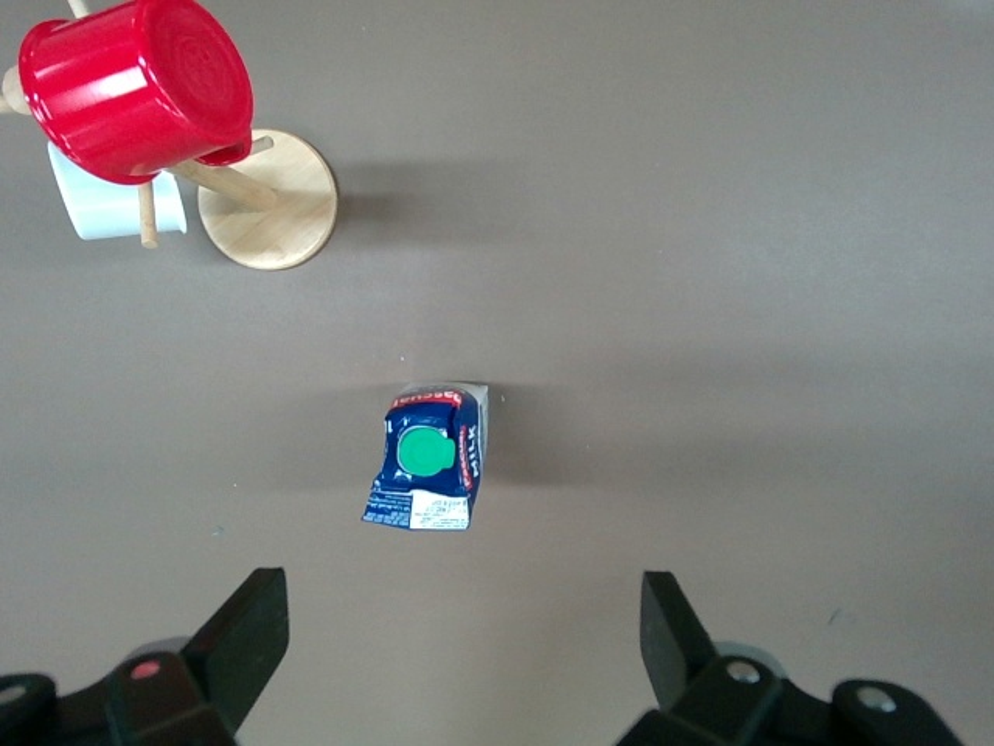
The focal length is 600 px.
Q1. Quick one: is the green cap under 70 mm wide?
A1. yes

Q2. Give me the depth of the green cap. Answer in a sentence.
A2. Seen from the camera, the green cap lies at a depth of 383 mm.

